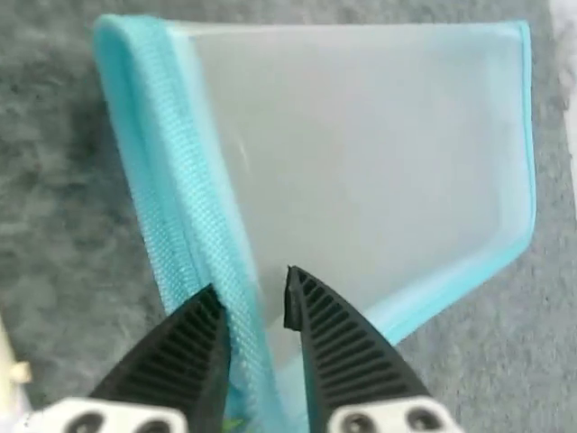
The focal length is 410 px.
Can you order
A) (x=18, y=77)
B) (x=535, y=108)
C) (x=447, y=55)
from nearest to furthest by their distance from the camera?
(x=18, y=77)
(x=447, y=55)
(x=535, y=108)

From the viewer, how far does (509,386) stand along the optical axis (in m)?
0.266

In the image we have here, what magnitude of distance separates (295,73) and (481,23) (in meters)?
0.159

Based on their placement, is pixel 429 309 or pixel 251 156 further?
pixel 429 309

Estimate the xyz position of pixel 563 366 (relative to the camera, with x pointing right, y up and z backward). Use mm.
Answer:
(202, -114, -309)

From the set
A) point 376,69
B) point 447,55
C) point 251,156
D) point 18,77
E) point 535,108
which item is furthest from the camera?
point 535,108

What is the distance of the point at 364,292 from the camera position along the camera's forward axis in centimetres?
17.6

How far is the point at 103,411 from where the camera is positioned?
72 millimetres

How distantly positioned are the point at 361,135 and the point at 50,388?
143mm

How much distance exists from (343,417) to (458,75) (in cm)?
19.7

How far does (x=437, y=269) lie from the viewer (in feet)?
0.675

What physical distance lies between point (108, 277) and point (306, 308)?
6.1 centimetres

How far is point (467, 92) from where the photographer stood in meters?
0.223

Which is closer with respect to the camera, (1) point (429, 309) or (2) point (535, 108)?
(1) point (429, 309)

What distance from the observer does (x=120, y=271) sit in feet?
0.413

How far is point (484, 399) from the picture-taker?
24.7 cm

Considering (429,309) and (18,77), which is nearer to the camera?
(18,77)

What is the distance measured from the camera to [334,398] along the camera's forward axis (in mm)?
82

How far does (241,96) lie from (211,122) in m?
0.015

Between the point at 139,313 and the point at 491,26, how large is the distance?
25.8 cm

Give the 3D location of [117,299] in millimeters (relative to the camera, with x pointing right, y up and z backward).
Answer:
(-55, -25, -125)

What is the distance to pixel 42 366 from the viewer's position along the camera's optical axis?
0.372 feet

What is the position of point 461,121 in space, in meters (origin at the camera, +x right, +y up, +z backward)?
(0.088, 0.051, -0.219)
